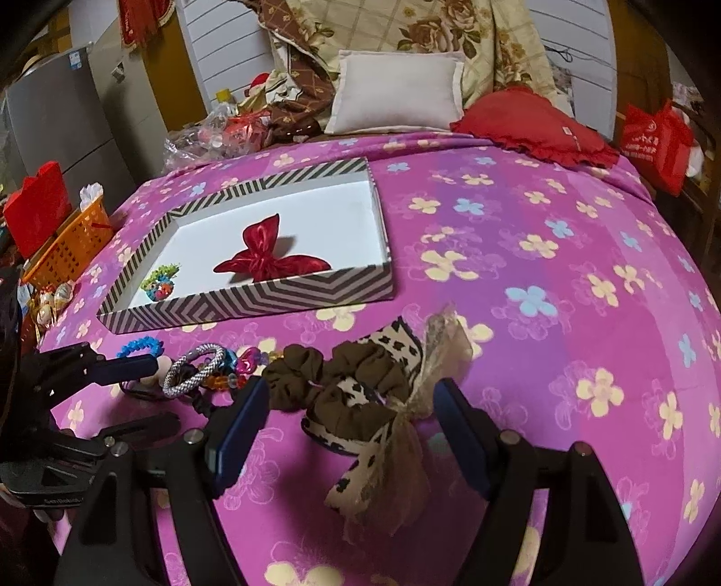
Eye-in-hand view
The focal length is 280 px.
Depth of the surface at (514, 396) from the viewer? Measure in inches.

5.5

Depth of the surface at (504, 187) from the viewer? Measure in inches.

11.9

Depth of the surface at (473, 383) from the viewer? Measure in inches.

6.0

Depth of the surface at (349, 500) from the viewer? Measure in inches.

3.9

